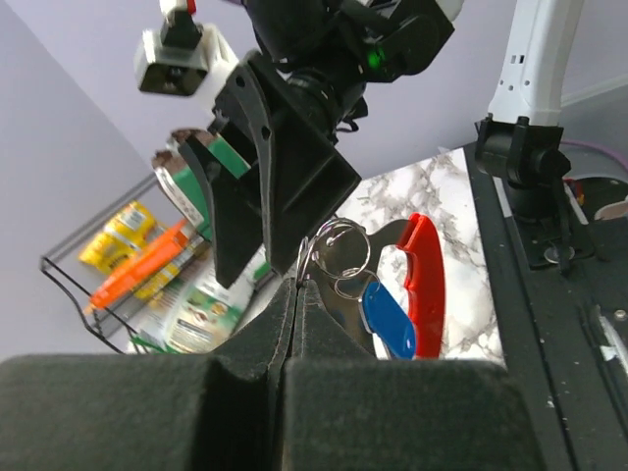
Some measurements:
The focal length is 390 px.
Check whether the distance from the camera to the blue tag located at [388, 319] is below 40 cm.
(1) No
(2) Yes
2

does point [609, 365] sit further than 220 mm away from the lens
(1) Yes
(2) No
1

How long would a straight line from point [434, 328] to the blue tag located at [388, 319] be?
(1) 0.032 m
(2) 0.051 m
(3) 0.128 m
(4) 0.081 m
2

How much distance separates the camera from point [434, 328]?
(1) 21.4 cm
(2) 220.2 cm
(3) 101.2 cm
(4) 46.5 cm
1

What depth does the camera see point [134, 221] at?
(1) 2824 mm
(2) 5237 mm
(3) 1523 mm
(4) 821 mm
4

